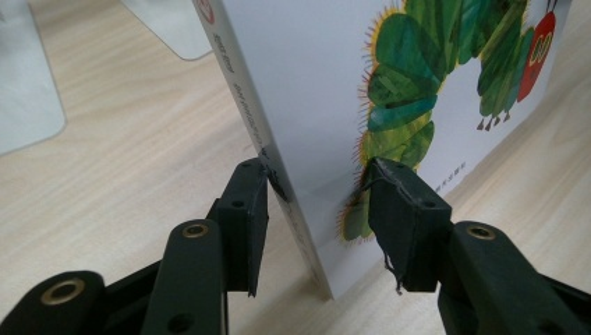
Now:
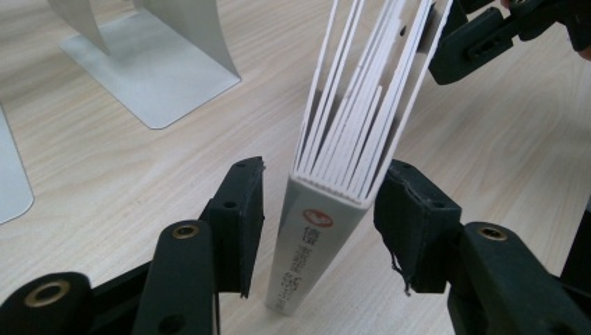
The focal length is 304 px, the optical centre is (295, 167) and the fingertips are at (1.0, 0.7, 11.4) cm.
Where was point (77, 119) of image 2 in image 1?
[110, 47]
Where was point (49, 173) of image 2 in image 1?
[81, 98]
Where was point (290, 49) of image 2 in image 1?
out of view
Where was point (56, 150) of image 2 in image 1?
[89, 76]
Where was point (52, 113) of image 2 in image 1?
[86, 40]
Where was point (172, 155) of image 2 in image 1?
[203, 87]
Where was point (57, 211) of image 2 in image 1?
[88, 134]
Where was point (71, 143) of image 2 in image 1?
[104, 70]
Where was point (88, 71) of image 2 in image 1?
[122, 1]
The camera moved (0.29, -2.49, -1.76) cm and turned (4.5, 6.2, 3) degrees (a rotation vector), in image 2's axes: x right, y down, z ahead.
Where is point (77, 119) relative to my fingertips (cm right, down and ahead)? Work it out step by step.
Same point in image 1: (110, 47)
Lens distortion: small
Without the rotation = (110, 47) rotated by (-4.5, -6.2, -3) degrees = (62, 77)
Shift in y = 77 - 119 = -42 px
Pixels from centre = 77 - 167 = -90 px
Depth = (focal length × move down - pixels from centre × move ahead) / shift = (304 × (-2.49) - (-90) × (-1.76)) / (-42) = (-756.96 - 158.4) / (-42) = -915.36 / (-42) = 21.8 cm
Right of the camera ≈ -15.9 cm
Down from the camera ≈ -3.5 cm
From the fingertips = (right, down, depth) - fingertips = (-15.9, -3.5, 21.8) - (1.0, 0.7, 11.4) = (-16.9, -4.2, 10.4) cm
Between the fingers? no
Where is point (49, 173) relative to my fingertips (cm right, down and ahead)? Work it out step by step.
Same point in image 1: (81, 98)
Lens distortion: small
Without the rotation = (81, 98) rotated by (-4.5, -6.2, -3) degrees = (28, 131)
Shift in y = 131 - 173 = -42 px
Pixels from centre = 131 - 167 = -36 px
Depth = (focal length × move down - pixels from centre × move ahead) / shift = (304 × (-2.49) - (-36) × (-1.76)) / (-42) = (-756.96 - 63.36) / (-42) = -820.32 / (-42) = 19.5 cm
Right of the camera ≈ -16.0 cm
Down from the camera ≈ 0.4 cm
From the fingertips = (right, down, depth) - fingertips = (-16.0, 0.4, 19.5) - (1.0, 0.7, 11.4) = (-17.0, -0.3, 8.1) cm
Between the fingers? no
